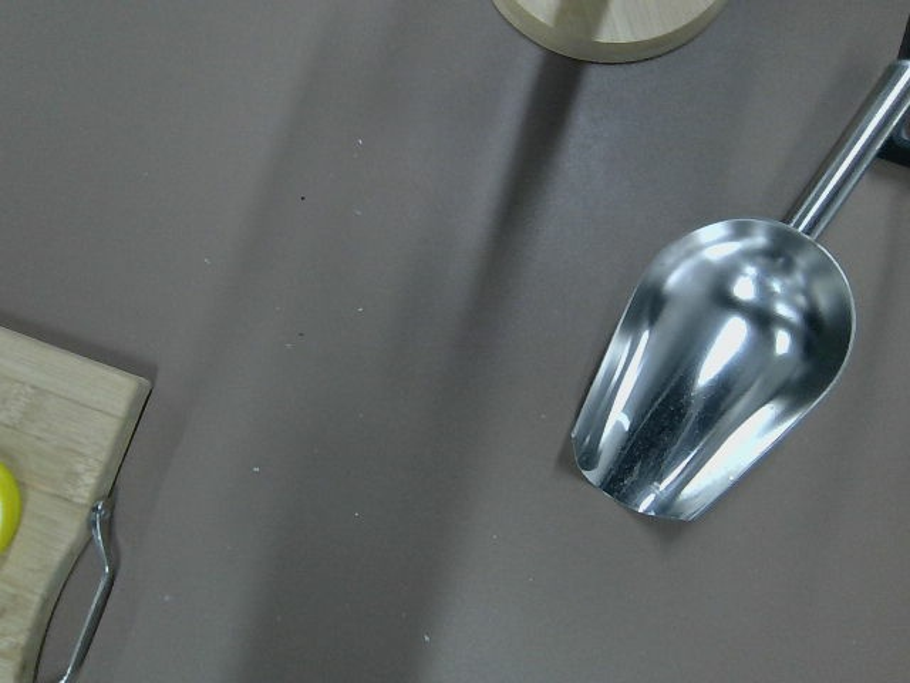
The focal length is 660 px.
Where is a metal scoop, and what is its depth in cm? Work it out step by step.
Location: (731, 342)
Edges: (705, 226), (841, 366)
Size in pixels = sqrt((841 - 705)^2 + (366 - 226)^2) = 195 px
Real size ≈ 8.8 cm
Depth = focal length * real size / size in pixels = 660 * 8.8 / 195 = 29.8 cm
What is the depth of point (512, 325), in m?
0.340
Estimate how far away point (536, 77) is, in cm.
35.8
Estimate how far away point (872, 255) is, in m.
0.341
